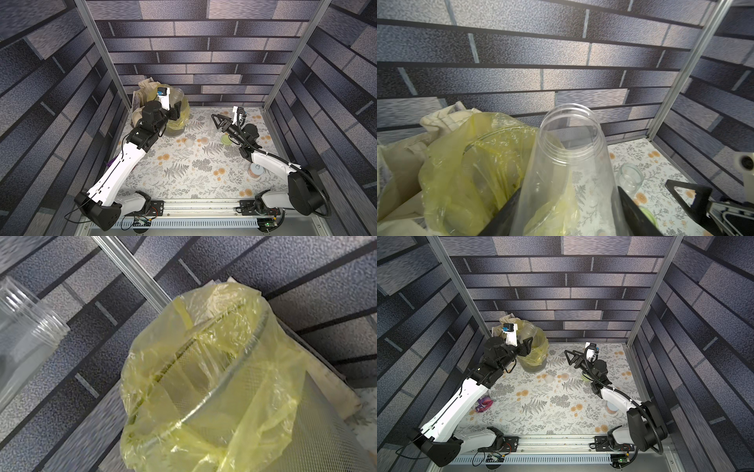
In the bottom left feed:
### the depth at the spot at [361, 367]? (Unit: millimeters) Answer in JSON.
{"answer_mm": 597}

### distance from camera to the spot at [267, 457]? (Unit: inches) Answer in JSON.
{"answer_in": 11.6}

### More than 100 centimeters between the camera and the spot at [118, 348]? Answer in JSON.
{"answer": false}

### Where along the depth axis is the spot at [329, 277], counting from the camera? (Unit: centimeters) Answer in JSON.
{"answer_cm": 51.4}

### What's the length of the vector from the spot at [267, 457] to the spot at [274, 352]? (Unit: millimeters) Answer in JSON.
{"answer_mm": 93}

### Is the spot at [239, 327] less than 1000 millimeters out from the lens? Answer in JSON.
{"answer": true}

